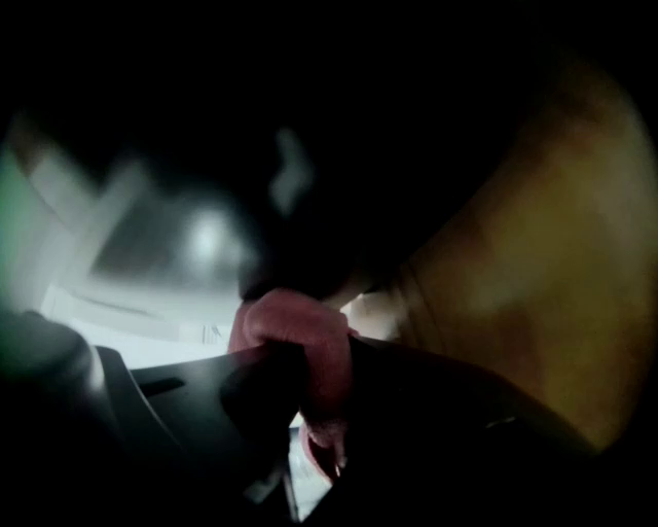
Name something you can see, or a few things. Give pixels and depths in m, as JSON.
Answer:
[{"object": "bunched cloth", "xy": [299, 330], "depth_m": 0.092}]

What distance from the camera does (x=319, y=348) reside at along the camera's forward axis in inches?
3.47

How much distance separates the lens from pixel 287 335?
0.09 metres

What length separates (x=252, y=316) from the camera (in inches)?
3.74

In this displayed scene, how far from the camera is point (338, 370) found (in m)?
0.09

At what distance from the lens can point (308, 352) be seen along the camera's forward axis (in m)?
0.09

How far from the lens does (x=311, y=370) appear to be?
0.09m
